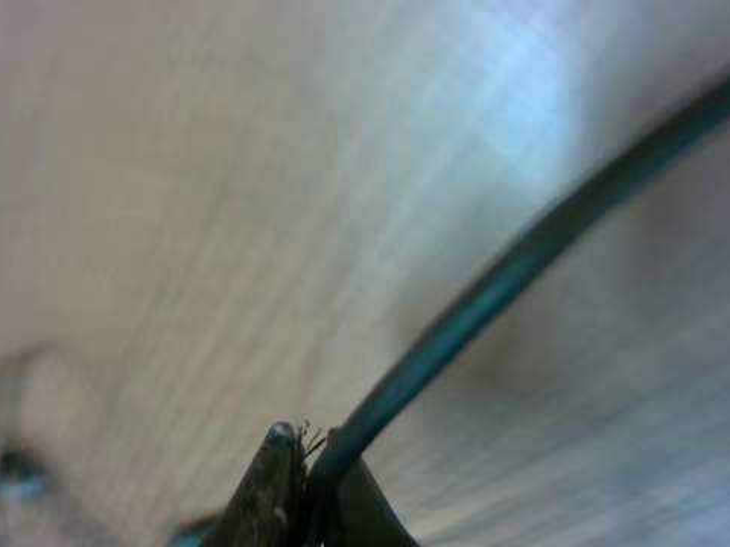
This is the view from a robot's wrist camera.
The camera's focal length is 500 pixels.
Operator: Distance, the spot at pixel (95, 281) to the spot at pixel (400, 304) in m? No need to be exact.
Robot: 0.13 m
Operator: Which is more close to camera, the spot at pixel (400, 304) or the spot at pixel (513, 119)?
Robot: the spot at pixel (513, 119)
Operator: Report the depth value at the spot at pixel (73, 262). (in m) No need to be exact.
Robot: 0.19 m
Operator: Depth estimate for the spot at pixel (639, 430), please. (in m) No need to be exact.
Robot: 0.12 m
